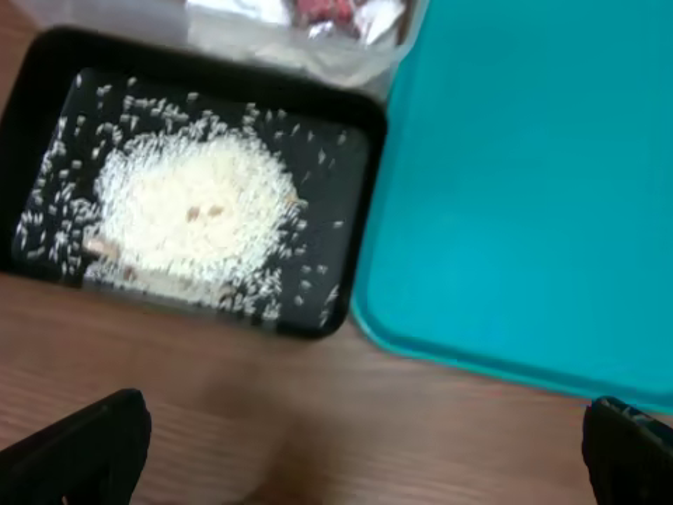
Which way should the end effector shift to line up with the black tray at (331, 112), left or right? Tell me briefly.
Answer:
Left, as far as I can tell.
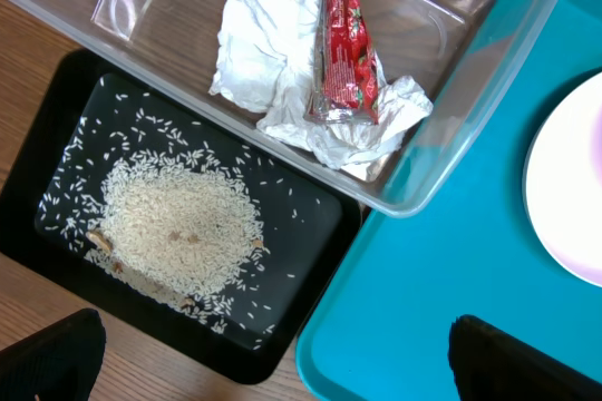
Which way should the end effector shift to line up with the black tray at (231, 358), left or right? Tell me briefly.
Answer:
Left, as far as I can tell.
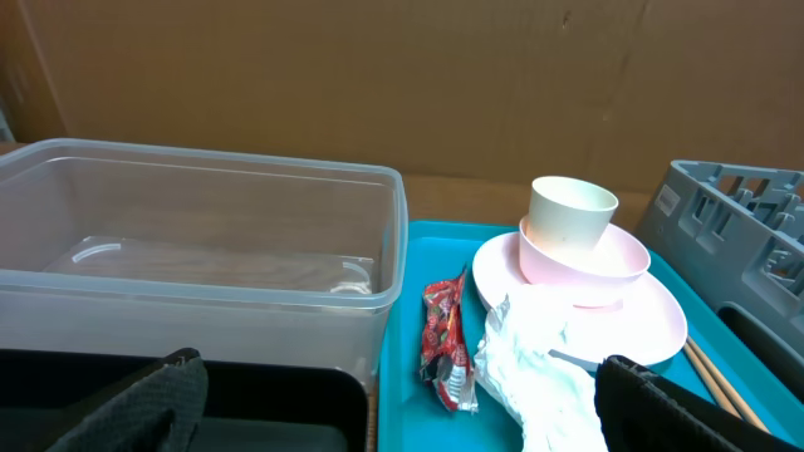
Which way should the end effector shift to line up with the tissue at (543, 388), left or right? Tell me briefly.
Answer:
Right, as far as I can tell.
